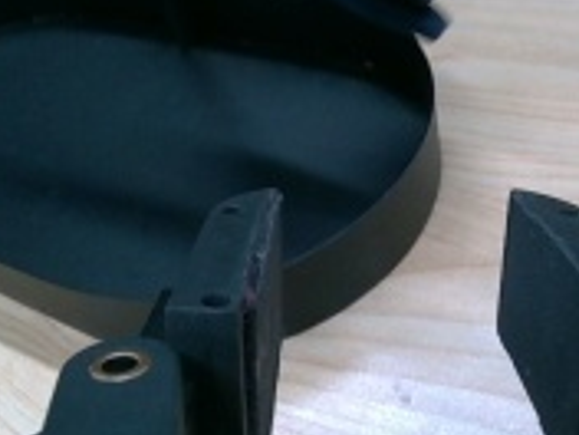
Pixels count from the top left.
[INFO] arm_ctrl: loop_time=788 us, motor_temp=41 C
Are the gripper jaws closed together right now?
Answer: No, there's a wide gap between them.
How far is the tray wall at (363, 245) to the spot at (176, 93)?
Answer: 14.2 cm
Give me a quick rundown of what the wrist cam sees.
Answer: Two dark gripper fingers are in the foreground, spread apart. Behind them is a dark, shallow container with a rounded rim, sitting on a light wood-grain surface. Another dark piece pokes in at the top edge, and the image is a bit blurry.
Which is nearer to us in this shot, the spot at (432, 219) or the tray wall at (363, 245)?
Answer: The tray wall at (363, 245)
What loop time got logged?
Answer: 788 us
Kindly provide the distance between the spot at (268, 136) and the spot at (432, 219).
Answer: 7.7 cm
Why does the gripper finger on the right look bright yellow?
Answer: It isn't yellow; the right finger is dark, close to black.
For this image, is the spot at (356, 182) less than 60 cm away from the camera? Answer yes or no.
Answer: Yes
